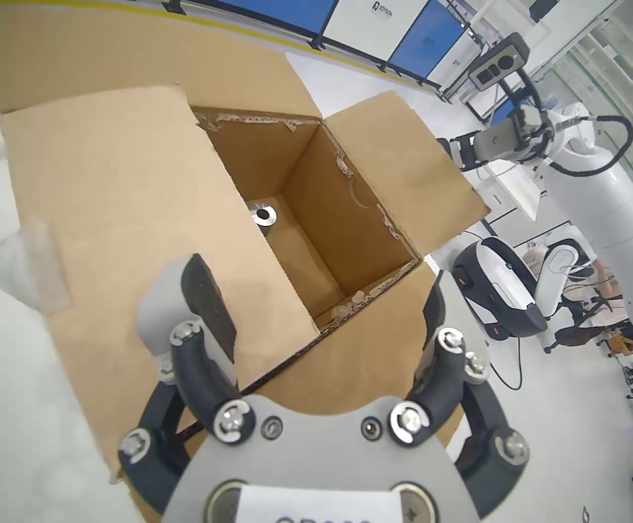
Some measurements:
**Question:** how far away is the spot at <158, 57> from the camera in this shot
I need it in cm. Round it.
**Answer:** It's about 20 cm away.

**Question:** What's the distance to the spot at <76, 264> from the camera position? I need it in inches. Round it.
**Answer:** The camera is 5 in from the spot at <76, 264>.

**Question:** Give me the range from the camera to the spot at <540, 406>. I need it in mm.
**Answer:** Approximately 1724 mm.

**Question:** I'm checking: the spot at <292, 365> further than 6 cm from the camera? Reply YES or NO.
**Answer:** YES.

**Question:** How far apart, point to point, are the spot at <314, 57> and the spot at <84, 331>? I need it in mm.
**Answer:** That's roughly 3083 mm.

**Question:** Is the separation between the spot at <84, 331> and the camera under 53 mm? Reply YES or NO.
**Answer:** NO.

